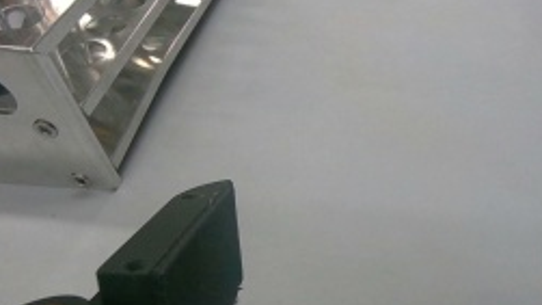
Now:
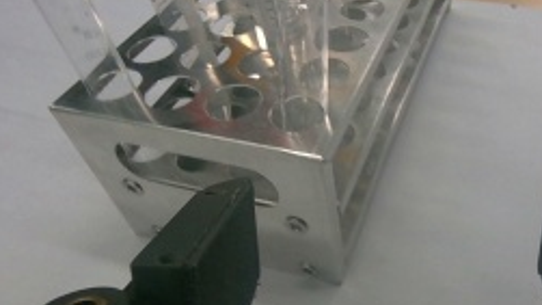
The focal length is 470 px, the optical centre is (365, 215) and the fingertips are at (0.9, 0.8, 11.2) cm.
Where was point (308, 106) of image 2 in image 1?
[28, 12]
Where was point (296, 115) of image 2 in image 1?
[15, 20]
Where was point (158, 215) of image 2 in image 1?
out of view
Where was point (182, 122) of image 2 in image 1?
out of view
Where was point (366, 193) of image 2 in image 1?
[135, 109]
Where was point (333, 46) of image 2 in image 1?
out of view
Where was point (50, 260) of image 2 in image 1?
out of view
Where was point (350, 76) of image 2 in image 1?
out of view
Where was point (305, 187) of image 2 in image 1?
[31, 82]
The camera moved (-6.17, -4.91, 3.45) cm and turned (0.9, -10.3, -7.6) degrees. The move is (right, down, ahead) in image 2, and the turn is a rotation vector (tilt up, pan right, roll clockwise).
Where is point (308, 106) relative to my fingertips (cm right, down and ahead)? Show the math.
Match in image 1: (28, 12)
Lens distortion: small
Without the rotation = (28, 12) rotated by (-0.9, 10.3, 7.6) degrees = (169, 7)
Disparity in x = 169 - 308 = -139 px
Pixels from centre = 169 - 365 = -196 px
Depth = (focal length × move right - pixels from centre × move ahead) / disparity = (470 × (-6.17) - (-196) × 3.45) / (-139) = (-2899.9 - (-676.2)) / (-139) = -2223.7 / (-139) = 16.0 cm
Right of the camera = (x - centre x) × depth / focal length = (308 - 365) × 16.0 / 470 = -1.9 cm
Down from the camera = (y - centre y) × depth / focal length = (106 - 215) × 16.0 / 470 = -3.7 cm
Offset = (right, down, depth) - fingertips = (-1.9, -3.7, 16.0) - (0.9, 0.8, 11.2) = (-2.8, -4.5, 4.8) cm
Between the fingers? no
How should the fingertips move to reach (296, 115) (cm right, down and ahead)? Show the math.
Match in image 1: (15, 20)
Lens distortion: small
Without the rotation = (15, 20) rotated by (-0.9, 10.3, 7.6) degrees = (158, 13)
Disparity in x = 158 - 296 = -138 px
Pixels from centre = 158 - 365 = -207 px
Depth = (focal length × move right - pixels from centre × move ahead) / disparity = (470 × (-6.17) - (-207) × 3.45) / (-138) = (-2899.9 - (-714.15)) / (-138) = -2185.75 / (-138) = 15.8 cm
Right of the camera = (x - centre x) × depth / focal length = (296 - 365) × 15.8 / 470 = -2.3 cm
Down from the camera = (y - centre y) × depth / focal length = (115 - 215) × 15.8 / 470 = -3.4 cm
Offset = (right, down, depth) - fingertips = (-2.3, -3.4, 15.8) - (0.9, 0.8, 11.2) = (-3.2, -4.2, 4.6) cm
Between the fingers? no
